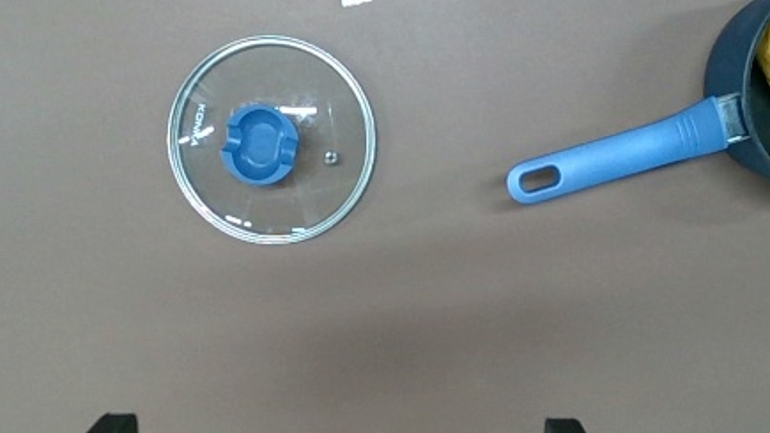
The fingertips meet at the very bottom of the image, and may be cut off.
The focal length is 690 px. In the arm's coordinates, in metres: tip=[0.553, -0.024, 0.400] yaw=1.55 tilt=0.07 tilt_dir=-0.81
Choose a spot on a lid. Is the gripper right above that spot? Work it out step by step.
Lid: at (271, 138)
Going straight down, the gripper lands at: (400, 180)
Offset right in the picture ≈ -0.095 m
Offset up in the picture ≈ 0.039 m
Picture right, in the arm's axes = (cos(yaw), sin(yaw)) = (cos(1.55), sin(1.55)) = (0.021, 1.000)
Picture up, in the arm's axes = (-sin(yaw), cos(yaw)) = (-1.000, 0.021)
Move = offset right · picture right + offset up · picture up = -0.095 · (0.021, 1.000) + 0.039 · (-1.000, 0.021) = (-0.041, -0.094) m
New position = tip + move = (0.553, -0.024) + (-0.041, -0.094) = (0.512, -0.118) m
Distance to move = √((-0.041)² + (-0.094)²) = 0.103 m
Lined up (within 0.02 m)? 0.103 ≥ 0.02, so no
